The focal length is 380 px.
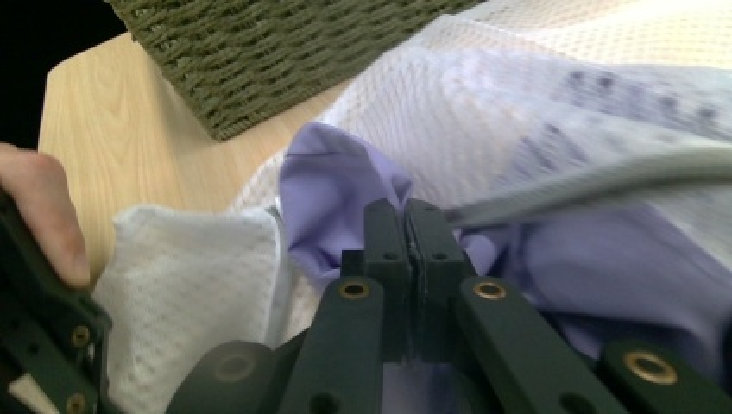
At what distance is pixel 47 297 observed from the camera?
0.431ft

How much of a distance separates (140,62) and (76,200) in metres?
0.174

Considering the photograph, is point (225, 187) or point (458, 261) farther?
point (225, 187)

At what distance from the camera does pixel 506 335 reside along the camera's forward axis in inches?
2.34

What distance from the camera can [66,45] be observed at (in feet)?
2.891

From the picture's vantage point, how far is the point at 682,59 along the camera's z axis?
0.713 ft

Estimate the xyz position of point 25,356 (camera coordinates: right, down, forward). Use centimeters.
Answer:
(-11.6, 5.1, 12.7)

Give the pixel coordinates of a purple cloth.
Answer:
(346,194)

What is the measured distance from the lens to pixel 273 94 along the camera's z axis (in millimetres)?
259

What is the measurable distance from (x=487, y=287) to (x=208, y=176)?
8.61 inches

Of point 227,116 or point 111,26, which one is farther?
point 111,26

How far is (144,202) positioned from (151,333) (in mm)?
107

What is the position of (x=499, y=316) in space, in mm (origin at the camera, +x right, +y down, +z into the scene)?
(23, 19, 64)

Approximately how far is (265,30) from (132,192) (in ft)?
0.463

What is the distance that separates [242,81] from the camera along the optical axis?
9.66 inches

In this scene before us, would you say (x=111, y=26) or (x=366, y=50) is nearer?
(x=366, y=50)

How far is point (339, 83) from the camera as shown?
10.84 inches

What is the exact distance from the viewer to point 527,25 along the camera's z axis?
26.6cm
